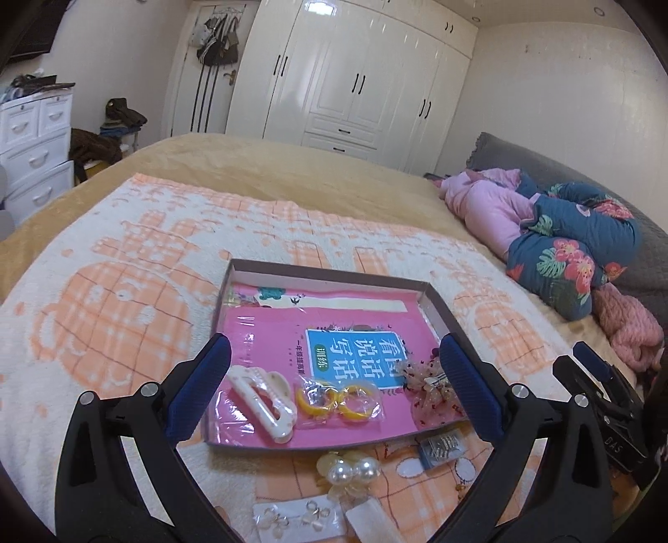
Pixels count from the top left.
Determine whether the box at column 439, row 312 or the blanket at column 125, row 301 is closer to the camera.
The blanket.
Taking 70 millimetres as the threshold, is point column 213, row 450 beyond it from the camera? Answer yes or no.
Yes.
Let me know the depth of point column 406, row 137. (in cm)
249.1 centimetres.
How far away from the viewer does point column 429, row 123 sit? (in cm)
241.2 centimetres.
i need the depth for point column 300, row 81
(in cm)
201.4 centimetres.
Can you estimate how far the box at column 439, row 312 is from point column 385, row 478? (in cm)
25.6 centimetres.
